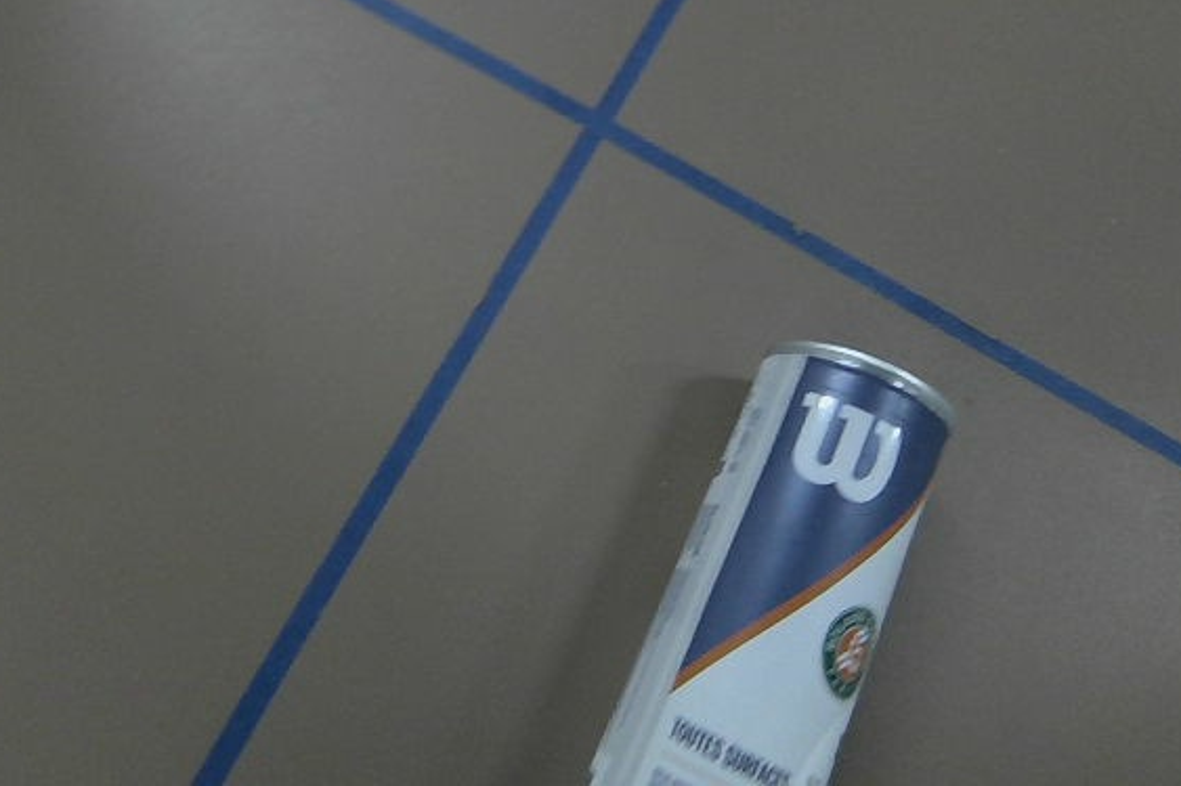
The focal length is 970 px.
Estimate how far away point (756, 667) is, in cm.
32.2
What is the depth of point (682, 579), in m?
0.349
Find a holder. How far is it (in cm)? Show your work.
Pixel: (793, 600)
Endpoints: (682, 550), (879, 634)
Apparent size = √((879 − 682)² + (634 − 550)²) = 214 px
Real size ≈ 7.2 cm
Distance from the camera = focal length × real size ÷ apparent size = 970 × 7.2 ÷ 214 = 32.6 cm
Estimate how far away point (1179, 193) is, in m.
0.483
